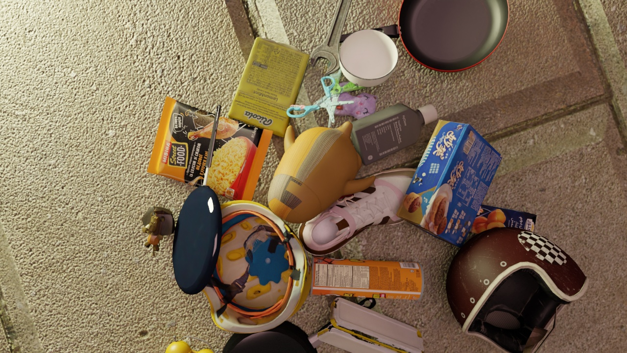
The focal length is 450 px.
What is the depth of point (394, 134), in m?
0.880
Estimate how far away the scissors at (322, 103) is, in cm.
87.5
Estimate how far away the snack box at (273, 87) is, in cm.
91.4
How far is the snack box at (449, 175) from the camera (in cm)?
86.6
